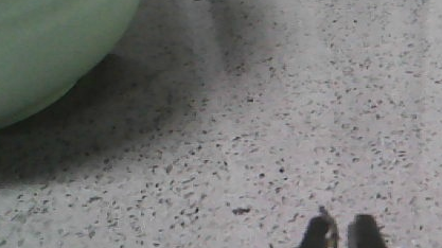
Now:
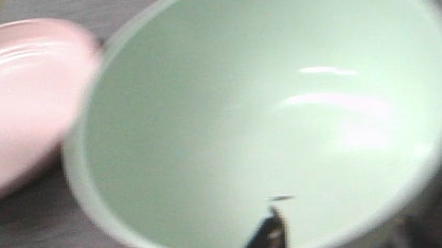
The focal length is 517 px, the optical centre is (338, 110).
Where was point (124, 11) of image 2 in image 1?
out of view
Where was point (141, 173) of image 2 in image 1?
out of view
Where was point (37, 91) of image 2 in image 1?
out of view
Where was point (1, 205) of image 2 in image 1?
out of view
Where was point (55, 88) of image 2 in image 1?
out of view
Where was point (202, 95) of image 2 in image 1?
out of view
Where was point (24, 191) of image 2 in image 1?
out of view
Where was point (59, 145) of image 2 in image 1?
out of view
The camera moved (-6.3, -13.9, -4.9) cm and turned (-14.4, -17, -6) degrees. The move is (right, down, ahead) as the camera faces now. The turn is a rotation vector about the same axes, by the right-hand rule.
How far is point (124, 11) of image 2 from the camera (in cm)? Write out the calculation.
In image 1: out of view, so can't triangulate
Depth by eye ≈ 48.9 cm
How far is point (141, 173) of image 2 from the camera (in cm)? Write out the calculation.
In image 1: out of view, so can't triangulate
Depth by eye ≈ 27.8 cm
